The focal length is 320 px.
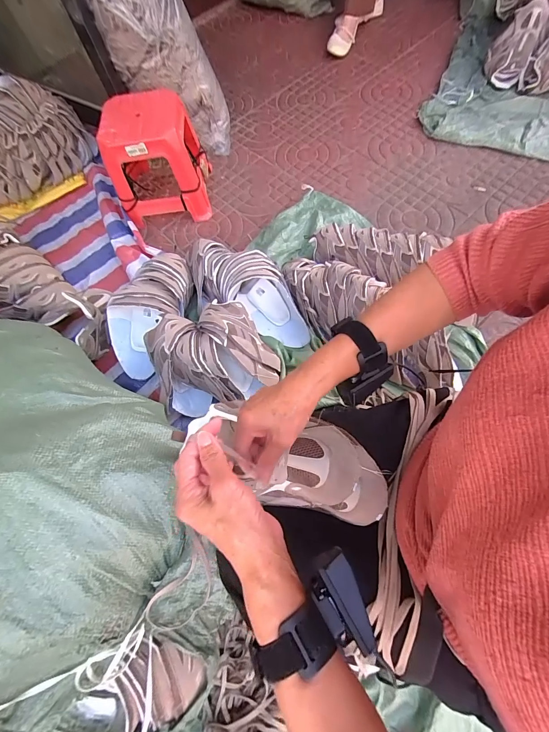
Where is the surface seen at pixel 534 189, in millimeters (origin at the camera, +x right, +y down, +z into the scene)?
(858, -582, 1048)

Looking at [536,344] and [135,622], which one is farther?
[135,622]

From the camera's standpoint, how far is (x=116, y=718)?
50.7cm

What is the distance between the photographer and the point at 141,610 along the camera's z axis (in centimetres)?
47.5

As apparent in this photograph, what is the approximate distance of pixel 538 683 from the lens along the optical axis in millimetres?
149

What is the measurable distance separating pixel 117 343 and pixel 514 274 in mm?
877

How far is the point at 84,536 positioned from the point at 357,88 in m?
1.745

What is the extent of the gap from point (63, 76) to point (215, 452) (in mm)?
1513

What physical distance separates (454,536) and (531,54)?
168.9cm

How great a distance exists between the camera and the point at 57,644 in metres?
0.413

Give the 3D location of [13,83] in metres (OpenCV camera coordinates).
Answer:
(-0.873, -0.943, 1.063)

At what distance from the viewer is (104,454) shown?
489 millimetres

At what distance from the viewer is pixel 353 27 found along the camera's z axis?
132.6 cm

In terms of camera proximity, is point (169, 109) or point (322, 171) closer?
point (169, 109)

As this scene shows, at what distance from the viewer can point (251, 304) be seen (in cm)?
88.9

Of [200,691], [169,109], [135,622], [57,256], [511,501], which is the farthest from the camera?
[57,256]

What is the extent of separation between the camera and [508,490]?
0.201 m

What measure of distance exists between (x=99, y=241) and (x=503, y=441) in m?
1.229

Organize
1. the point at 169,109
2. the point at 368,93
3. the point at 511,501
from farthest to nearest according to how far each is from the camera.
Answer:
the point at 368,93 > the point at 169,109 > the point at 511,501

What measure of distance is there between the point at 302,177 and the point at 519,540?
4.131ft

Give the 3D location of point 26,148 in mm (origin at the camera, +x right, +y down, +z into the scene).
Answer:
(-827, -724, 1060)

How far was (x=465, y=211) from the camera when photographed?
105.1cm
